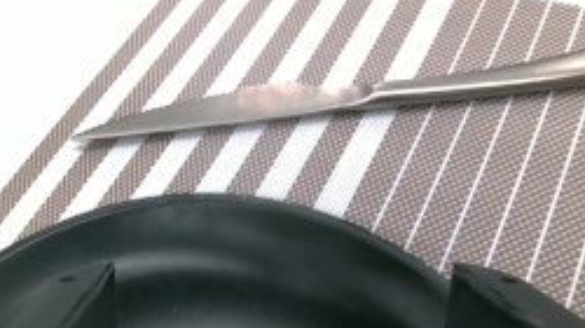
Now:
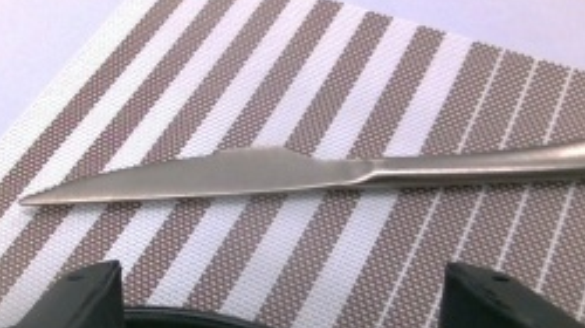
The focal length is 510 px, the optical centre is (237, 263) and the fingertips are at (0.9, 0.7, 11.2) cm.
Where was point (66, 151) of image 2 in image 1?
[109, 97]
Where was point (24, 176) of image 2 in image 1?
[75, 120]
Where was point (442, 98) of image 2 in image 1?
[434, 33]
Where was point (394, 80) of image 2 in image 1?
[391, 22]
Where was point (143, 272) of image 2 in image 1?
[178, 188]
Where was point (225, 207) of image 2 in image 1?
[246, 132]
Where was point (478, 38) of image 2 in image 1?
out of view
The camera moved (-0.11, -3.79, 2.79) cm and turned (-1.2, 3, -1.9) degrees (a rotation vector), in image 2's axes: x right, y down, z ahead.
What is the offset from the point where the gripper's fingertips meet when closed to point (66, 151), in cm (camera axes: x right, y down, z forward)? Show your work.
Same point in image 1: (109, 97)
Lens distortion: small
Without the rotation = (109, 97) rotated by (1.2, -3, 1.9) degrees = (85, 78)
Parallax in y = 78 − 151 = -73 px
Pixels from centre = 78 − 263 = -185 px
Depth = (focal length × move down − pixels from centre × move ahead) ÷ parallax = (510 × (-3.79) − (-185) × 2.79) ÷ (-73) = (-1932.9 − (-516.15)) ÷ (-73) = -1416.75 ÷ (-73) = 19.4 cm
Right of the camera = (x − centre x) × depth ÷ focal length = (66 − 237) × 19.4 ÷ 510 = -6.5 cm
Down from the camera = (y − centre y) × depth ÷ focal length = (151 − 263) × 19.4 ÷ 510 = -4.3 cm
From the fingertips = (right, down, depth) − fingertips = (-6.5, -4.3, 19.4) − (0.9, 0.7, 11.2) = (-7.4, -5.0, 8.2) cm
Between the fingers? no
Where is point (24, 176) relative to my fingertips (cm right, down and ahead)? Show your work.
Same point in image 1: (75, 120)
Lens distortion: small
Without the rotation = (75, 120) rotated by (1.2, -3, 1.9) degrees = (49, 100)
Parallax in y = 100 − 176 = -76 px
Pixels from centre = 100 − 263 = -163 px
Depth = (focal length × move down − pixels from centre × move ahead) ÷ parallax = (510 × (-3.79) − (-163) × 2.79) ÷ (-76) = (-1932.9 − (-454.77)) ÷ (-76) = -1478.13 ÷ (-76) = 19.4 cm
Right of the camera = (x − centre x) × depth ÷ focal length = (24 − 237) × 19.4 ÷ 510 = -8.1 cm
Down from the camera = (y − centre y) × depth ÷ focal length = (176 − 263) × 19.4 ÷ 510 = -3.3 cm
From the fingertips = (right, down, depth) − fingertips = (-8.1, -3.3, 19.4) − (0.9, 0.7, 11.2) = (-9.0, -4.0, 8.2) cm
Between the fingers? no
